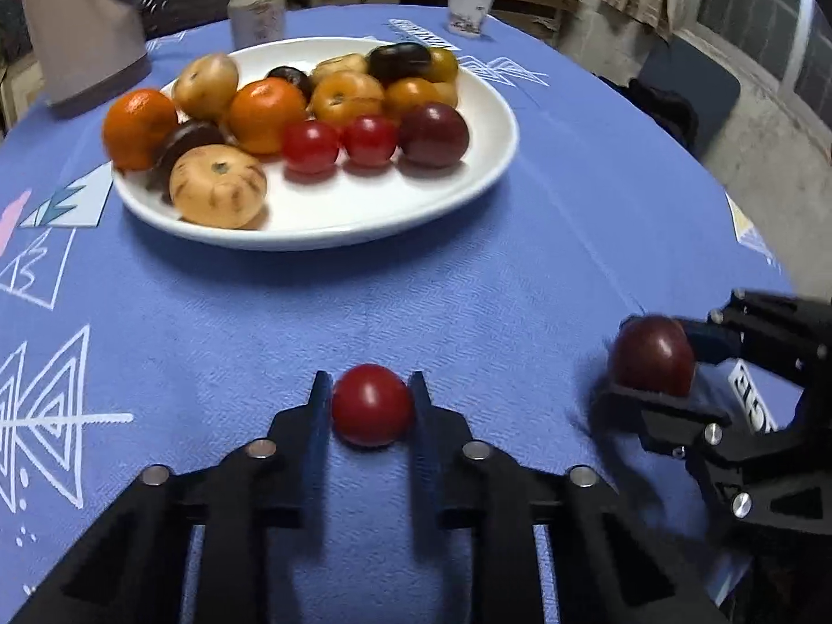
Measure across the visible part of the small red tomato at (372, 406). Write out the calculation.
Real span ≈ 2.9 cm
Edges: (372, 363), (372, 449)
Span in the image = 449 − 363 = 86 px
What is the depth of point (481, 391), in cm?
13.0
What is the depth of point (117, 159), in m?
0.144
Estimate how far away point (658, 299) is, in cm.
15.9
